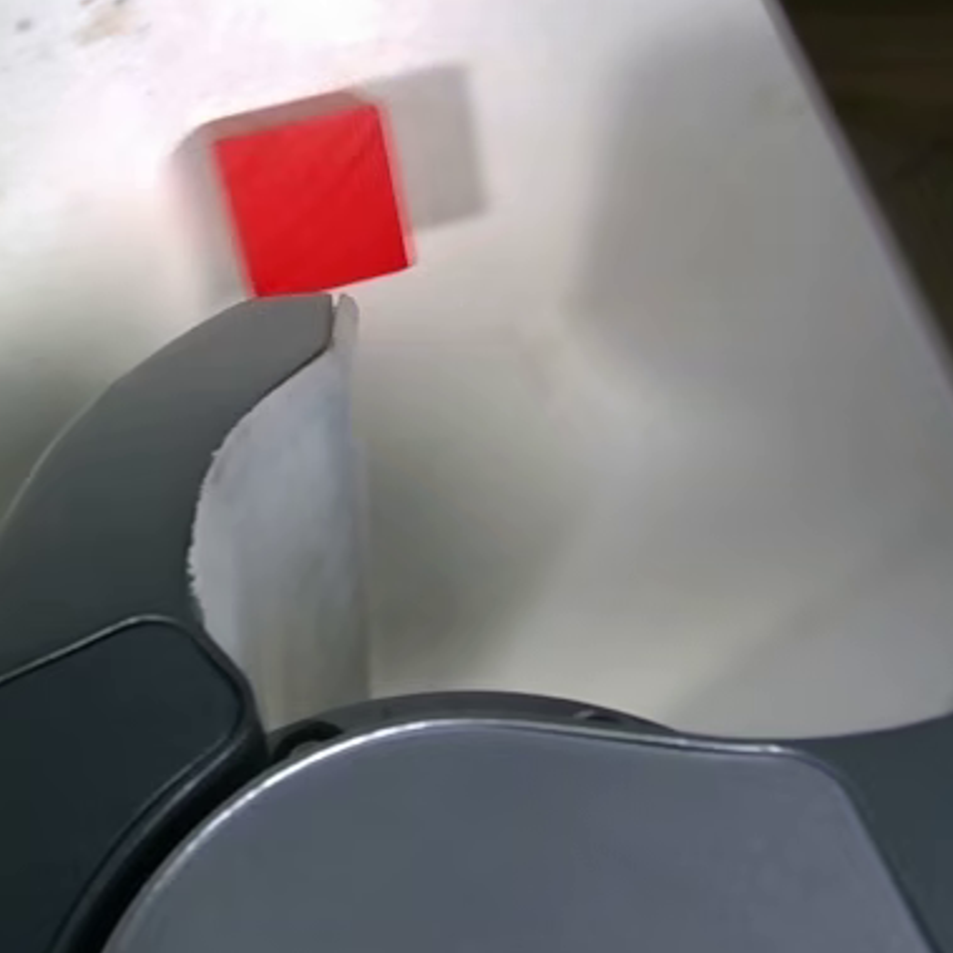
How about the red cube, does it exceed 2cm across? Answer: yes
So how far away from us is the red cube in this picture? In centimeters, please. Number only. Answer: 22.9
